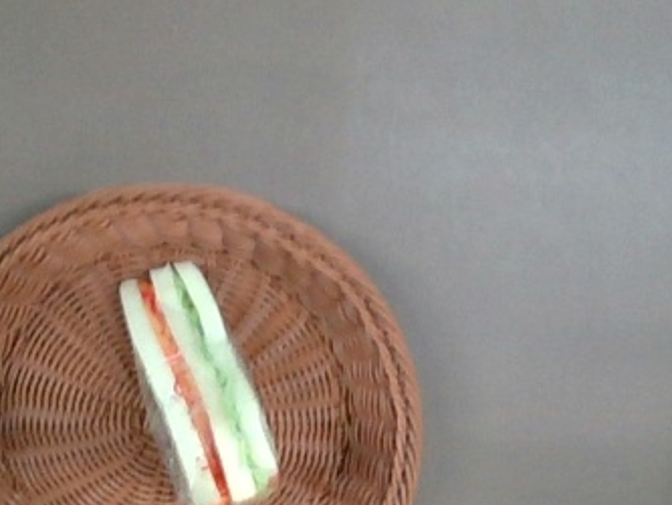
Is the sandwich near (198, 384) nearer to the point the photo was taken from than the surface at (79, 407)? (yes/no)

yes

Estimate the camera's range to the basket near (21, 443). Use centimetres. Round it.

That's 47 centimetres.

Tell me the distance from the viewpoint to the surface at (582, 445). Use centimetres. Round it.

It's about 53 centimetres away.

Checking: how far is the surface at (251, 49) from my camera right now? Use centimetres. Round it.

I'd estimate 48 centimetres.

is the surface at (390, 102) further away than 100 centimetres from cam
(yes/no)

no

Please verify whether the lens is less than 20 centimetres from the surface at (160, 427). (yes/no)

no

